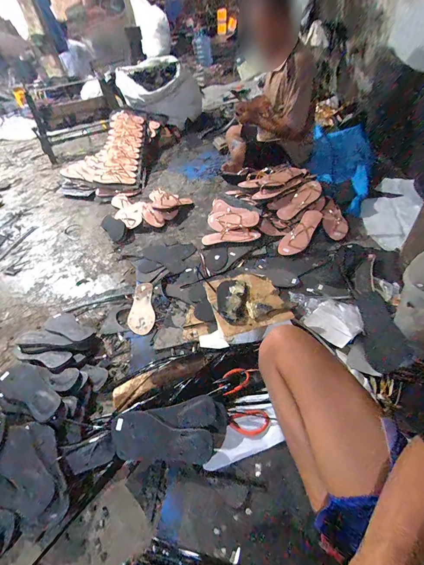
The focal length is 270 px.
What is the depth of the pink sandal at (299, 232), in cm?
108.8
